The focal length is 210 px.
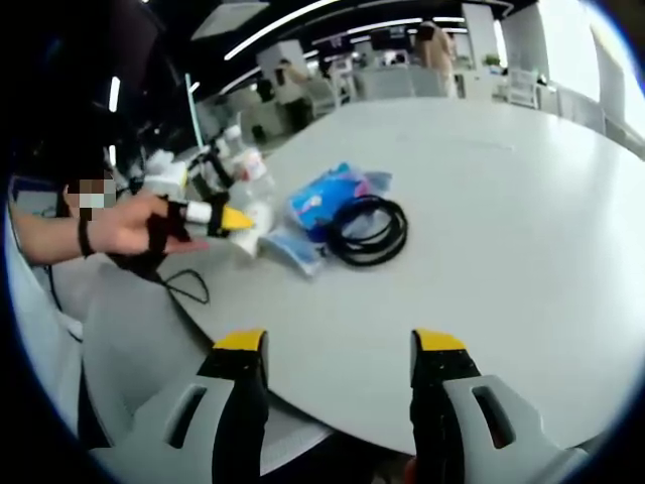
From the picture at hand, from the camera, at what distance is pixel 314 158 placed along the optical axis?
21.10 inches

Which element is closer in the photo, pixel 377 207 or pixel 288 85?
pixel 377 207

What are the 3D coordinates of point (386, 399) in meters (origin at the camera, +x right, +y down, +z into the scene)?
(0.047, 0.141, 0.141)

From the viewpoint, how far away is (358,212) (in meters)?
0.304

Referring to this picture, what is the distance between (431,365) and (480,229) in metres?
0.237

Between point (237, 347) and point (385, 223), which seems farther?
point (385, 223)

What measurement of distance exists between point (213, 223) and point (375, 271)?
218mm

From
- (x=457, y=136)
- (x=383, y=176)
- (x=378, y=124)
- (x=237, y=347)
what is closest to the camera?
(x=237, y=347)

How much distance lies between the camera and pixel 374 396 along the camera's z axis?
146 mm

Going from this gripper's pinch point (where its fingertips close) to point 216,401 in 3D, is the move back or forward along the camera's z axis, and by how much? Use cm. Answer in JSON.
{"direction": "back", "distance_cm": 8.0}

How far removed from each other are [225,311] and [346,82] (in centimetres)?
347.1

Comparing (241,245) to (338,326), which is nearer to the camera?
(338,326)

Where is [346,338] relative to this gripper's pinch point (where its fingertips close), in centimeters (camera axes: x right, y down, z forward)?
(0.3, 4.6, 6.8)

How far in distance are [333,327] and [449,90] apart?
2.864 metres

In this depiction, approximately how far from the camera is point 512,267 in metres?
0.181

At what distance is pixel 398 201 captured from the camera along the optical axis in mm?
320

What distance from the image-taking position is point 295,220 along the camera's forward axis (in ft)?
1.033

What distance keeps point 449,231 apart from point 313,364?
0.227 meters

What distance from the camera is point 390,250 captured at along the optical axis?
0.246 metres

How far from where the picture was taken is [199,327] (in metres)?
0.260

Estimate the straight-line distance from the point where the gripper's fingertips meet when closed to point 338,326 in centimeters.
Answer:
8.9

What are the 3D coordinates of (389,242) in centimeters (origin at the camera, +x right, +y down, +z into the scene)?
(6.9, 0.7, 25.0)

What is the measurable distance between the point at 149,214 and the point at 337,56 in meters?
3.850

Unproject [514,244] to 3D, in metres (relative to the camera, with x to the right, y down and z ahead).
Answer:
(0.232, 0.010, 0.198)

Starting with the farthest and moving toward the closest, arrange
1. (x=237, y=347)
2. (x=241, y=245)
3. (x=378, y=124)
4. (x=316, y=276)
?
(x=378, y=124), (x=241, y=245), (x=316, y=276), (x=237, y=347)

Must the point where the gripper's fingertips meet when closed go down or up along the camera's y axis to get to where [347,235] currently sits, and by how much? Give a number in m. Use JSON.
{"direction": "up", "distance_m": 0.057}

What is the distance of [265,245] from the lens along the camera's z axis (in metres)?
0.338
